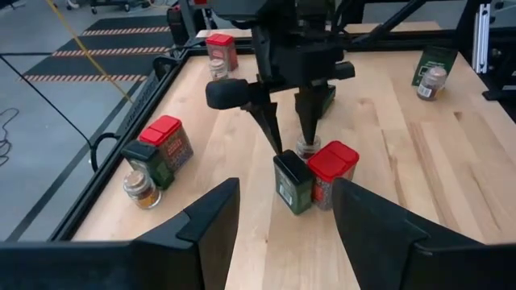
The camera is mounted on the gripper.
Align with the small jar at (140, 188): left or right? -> Left
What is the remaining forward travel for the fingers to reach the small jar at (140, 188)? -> 25.0 centimetres
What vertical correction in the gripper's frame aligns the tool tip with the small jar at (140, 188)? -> Down: 13.7 centimetres
